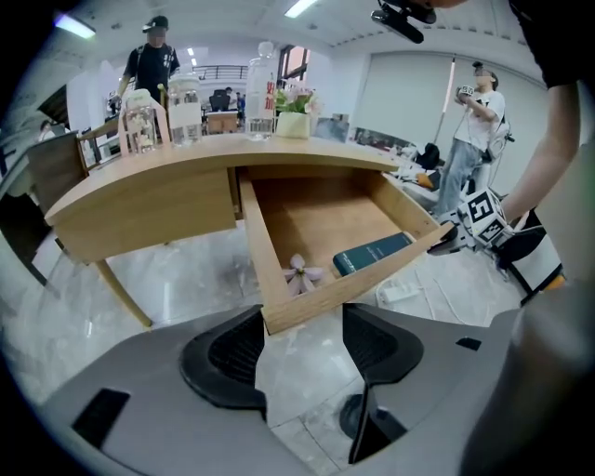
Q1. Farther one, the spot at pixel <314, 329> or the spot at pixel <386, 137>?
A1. The spot at pixel <386, 137> sits farther back.

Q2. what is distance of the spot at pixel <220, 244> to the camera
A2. Around 61.5 cm.

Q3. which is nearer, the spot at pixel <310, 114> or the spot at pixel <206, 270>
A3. The spot at pixel <310, 114> is nearer.

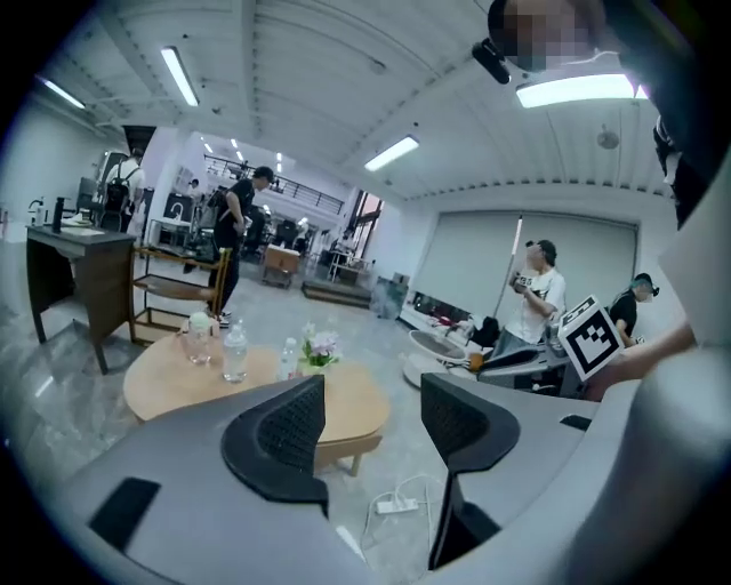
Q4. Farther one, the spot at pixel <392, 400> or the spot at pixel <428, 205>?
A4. The spot at pixel <428, 205> sits farther back.

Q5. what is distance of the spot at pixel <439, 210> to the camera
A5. Around 332.7 cm.

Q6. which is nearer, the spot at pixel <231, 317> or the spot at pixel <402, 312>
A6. The spot at pixel <231, 317> is nearer.

